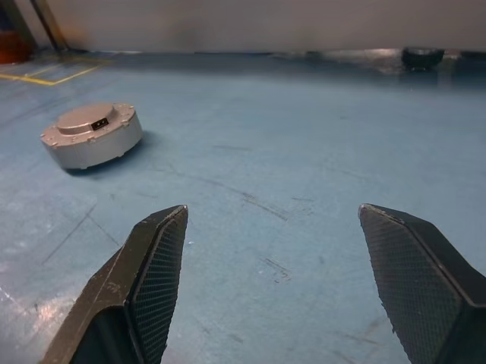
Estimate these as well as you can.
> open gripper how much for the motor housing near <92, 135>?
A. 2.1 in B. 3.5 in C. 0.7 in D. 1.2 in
B
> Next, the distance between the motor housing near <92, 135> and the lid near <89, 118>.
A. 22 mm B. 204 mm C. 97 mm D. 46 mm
A
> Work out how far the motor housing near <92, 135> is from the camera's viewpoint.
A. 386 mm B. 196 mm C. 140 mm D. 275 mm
D
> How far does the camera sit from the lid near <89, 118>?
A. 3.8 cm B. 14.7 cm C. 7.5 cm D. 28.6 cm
D
